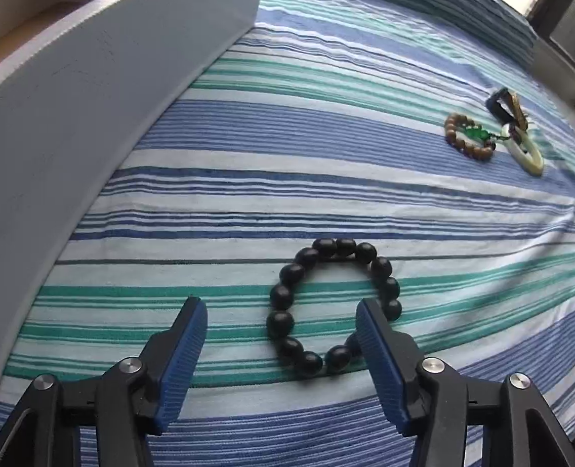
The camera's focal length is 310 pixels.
- What distance is the point at (x=303, y=237) from the camera at?
- 17.5 cm
- Which is nearer to the camera, would you say: the point at (x=232, y=26) or the white open box at (x=29, y=117)?
- The white open box at (x=29, y=117)
- How far are the point at (x=232, y=26) and the point at (x=47, y=151) from each other?
- 20.5 cm
- I'd like to know which is nearer the camera: the point at (x=131, y=365) or the striped bedspread at (x=333, y=173).
- The point at (x=131, y=365)
- From where the camera stands, is the point at (x=88, y=276) or the point at (x=412, y=344) closer?
- The point at (x=412, y=344)
- Compute the depth of the point at (x=47, y=151) in camera coordinates.
- 9.8 cm
- What's the spatial distance between the white open box at (x=29, y=117) and the striped bedspread at (x=333, y=173)?
- 17.6 cm
- depth of the point at (x=108, y=190)
- 15.8 cm
